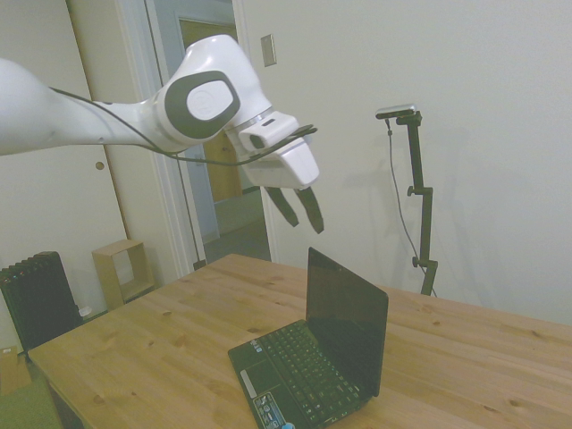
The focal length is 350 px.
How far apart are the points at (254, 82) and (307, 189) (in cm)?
18.4
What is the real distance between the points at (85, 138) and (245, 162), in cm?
26.5
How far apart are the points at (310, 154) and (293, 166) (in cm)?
3.5
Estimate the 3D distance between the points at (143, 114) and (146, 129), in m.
0.02
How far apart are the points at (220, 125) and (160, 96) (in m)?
0.09
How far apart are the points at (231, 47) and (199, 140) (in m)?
0.15
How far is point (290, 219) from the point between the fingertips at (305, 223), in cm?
4.1
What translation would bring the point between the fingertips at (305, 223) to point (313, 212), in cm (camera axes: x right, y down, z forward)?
1.0, -2.1, -5.8
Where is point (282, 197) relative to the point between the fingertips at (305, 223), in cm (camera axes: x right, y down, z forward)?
-4.2, -5.1, 1.6
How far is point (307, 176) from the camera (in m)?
0.53
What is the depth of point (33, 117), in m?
0.38
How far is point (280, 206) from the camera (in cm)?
67.5
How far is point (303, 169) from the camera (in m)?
0.53
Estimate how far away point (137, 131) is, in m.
0.55
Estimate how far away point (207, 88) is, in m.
0.48
